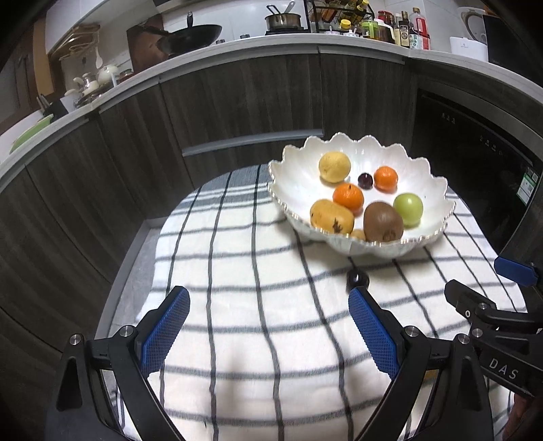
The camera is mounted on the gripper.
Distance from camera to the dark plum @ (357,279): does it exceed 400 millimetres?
no
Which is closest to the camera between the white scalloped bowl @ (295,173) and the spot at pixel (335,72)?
the white scalloped bowl @ (295,173)
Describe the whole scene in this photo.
A white bowl with a scalloped rim holds several round, fruit-like items on a white cloth with dark grid lines. A small dark round item lies on the cloth outside the bowl, and black gripper parts with blue pads reach in from the bottom and right. Behind the cloth are dark cabinets and a counter with cookware and bottles.
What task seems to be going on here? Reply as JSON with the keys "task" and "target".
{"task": "moving a piece of fruit between the cloth and the bowl", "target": "small dark round item on the cloth"}
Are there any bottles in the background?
Yes, there are bottles on the counter at the back.
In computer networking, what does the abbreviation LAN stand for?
Local area network
